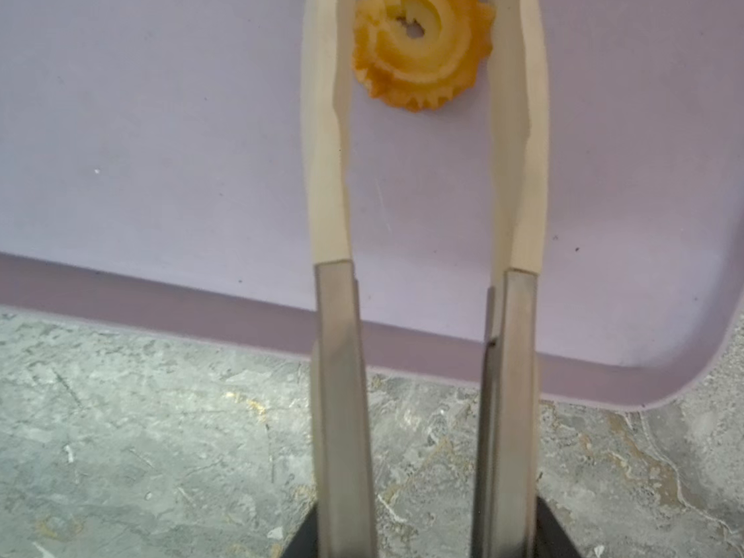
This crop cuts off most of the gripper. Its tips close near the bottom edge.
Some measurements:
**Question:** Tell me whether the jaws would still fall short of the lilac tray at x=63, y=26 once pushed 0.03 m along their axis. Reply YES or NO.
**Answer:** YES

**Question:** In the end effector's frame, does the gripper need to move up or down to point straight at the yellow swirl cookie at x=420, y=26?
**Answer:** up

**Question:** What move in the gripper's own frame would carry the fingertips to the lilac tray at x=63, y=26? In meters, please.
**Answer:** left by 0.103 m, up by 0.089 m, forward by 0.069 m

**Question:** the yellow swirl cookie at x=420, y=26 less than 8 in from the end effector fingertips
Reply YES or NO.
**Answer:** YES

